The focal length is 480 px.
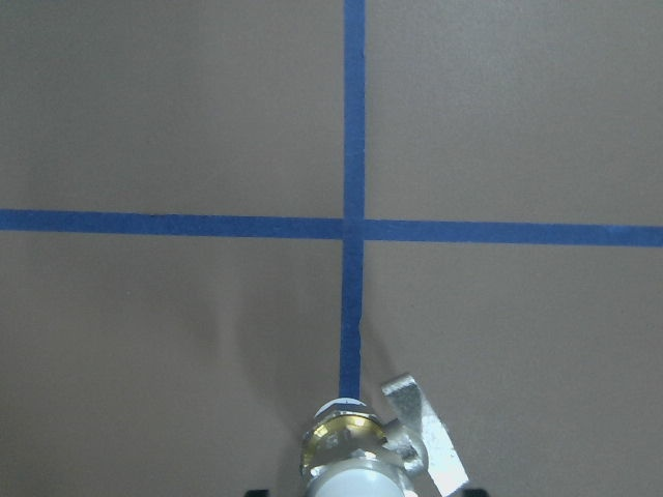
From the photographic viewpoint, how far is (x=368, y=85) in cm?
23.0

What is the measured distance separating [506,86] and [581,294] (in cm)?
10.7

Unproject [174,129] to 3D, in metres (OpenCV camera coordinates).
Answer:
(-0.075, -0.058, 0.230)

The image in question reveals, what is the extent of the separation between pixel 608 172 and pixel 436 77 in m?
0.10

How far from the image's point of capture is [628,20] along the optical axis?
23.1 centimetres

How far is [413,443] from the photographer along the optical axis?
185mm

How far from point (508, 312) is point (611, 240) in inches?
2.39

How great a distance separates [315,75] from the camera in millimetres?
230

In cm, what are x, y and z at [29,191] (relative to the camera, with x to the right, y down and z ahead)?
(-14.4, -2.9, 22.9)

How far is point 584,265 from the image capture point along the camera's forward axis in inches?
9.11

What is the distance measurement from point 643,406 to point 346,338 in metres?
0.15

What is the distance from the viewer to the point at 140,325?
0.23m

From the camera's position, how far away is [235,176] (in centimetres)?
23.0

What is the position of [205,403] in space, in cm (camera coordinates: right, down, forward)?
(-6.0, 7.3, 23.1)

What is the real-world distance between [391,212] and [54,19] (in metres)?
0.19

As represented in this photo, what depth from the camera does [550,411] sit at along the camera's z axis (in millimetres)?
232

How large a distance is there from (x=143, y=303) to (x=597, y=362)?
0.722ft

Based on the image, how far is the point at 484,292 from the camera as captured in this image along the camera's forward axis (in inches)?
9.10
